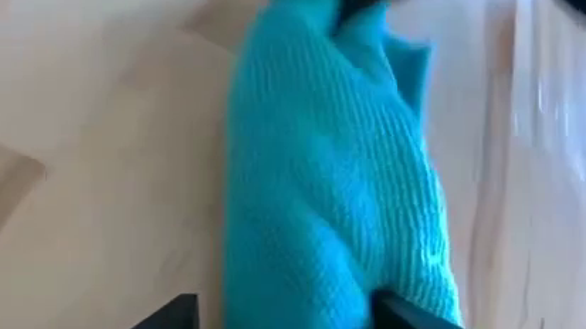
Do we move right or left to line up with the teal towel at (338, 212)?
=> Right
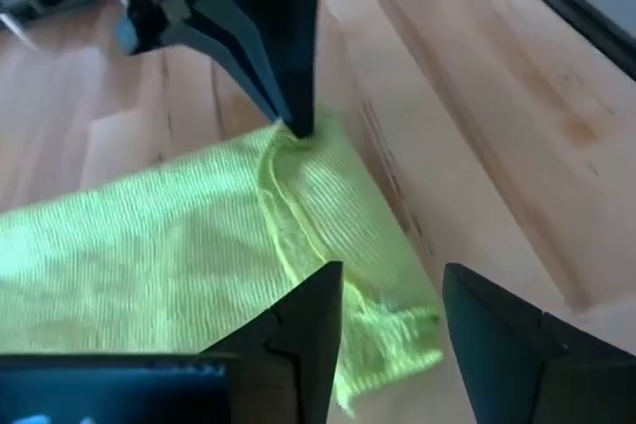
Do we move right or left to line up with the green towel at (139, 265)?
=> Left
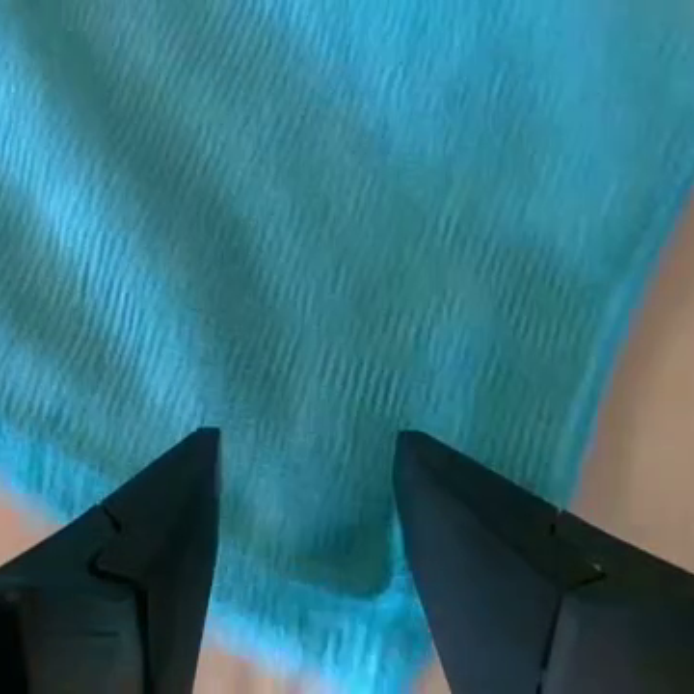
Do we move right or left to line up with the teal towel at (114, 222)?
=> Left
